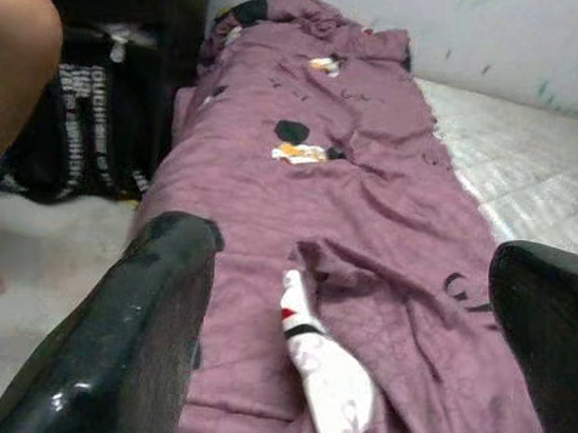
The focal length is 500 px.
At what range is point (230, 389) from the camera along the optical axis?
0.324 metres

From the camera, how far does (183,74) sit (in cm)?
120.0

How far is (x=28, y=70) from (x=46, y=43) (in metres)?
0.044

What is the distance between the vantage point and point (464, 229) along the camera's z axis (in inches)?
22.75

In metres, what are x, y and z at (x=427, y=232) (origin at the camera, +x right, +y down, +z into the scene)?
(0.160, 0.018, 0.561)

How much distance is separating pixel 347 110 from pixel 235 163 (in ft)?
1.006

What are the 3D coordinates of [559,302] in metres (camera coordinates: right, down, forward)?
(0.042, 0.013, 0.074)

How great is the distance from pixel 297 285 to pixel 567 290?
282mm

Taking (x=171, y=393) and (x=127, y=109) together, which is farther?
(x=127, y=109)

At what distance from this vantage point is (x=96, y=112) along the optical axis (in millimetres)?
1087

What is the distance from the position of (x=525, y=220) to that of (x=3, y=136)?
2.523ft

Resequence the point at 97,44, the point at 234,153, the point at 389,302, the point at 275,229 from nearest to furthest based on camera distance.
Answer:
the point at 389,302 → the point at 275,229 → the point at 234,153 → the point at 97,44

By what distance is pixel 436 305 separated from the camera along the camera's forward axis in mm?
346

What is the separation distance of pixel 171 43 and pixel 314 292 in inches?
33.36

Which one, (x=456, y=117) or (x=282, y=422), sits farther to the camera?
(x=456, y=117)

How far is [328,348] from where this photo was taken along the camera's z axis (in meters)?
0.301

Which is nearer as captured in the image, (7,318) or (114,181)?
(7,318)

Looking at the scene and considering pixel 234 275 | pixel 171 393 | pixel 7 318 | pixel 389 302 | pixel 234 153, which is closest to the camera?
pixel 171 393

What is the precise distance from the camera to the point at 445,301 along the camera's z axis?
34.6 centimetres

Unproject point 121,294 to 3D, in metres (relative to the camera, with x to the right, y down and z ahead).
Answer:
(-0.023, 0.011, 0.069)

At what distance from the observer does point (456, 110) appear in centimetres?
113.9

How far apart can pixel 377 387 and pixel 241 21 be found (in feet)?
3.646

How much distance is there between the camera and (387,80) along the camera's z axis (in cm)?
108.0
